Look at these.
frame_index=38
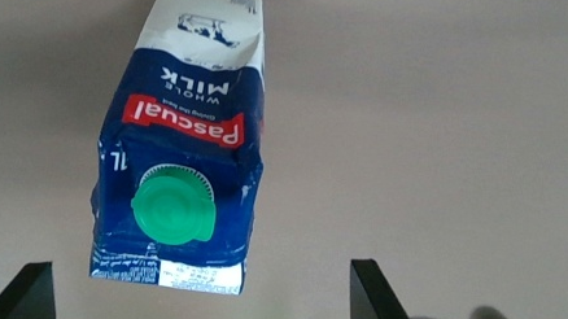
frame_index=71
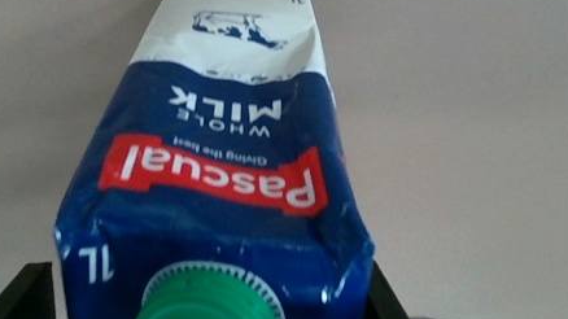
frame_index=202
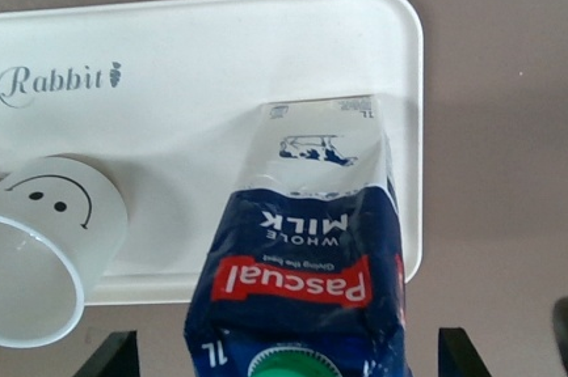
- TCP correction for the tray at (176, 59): 78 mm to the left / 99 mm up
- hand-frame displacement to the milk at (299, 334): 4 mm to the right / 5 mm up / 9 mm back
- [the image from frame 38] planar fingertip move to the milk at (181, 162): 12 mm to the left / 22 mm up
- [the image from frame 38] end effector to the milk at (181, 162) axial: 50 mm
